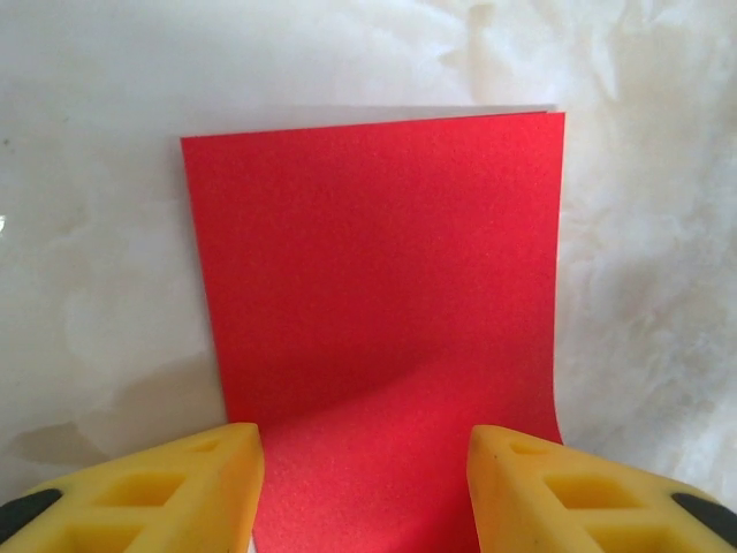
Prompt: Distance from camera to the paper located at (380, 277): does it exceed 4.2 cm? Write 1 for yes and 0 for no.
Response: 1

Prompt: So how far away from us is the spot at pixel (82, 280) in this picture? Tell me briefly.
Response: Estimated at 7.4 cm.

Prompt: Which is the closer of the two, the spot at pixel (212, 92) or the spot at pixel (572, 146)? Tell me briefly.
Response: Closer: the spot at pixel (212, 92)

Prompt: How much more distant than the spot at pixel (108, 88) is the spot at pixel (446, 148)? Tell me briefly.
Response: 3.2 cm more distance.

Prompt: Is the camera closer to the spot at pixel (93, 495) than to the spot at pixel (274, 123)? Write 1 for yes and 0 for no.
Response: 1

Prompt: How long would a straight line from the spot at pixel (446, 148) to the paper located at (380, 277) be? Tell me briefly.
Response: Around 3.3 cm, point to point.

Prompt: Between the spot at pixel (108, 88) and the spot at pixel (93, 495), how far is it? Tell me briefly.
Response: Just about 6.1 cm.

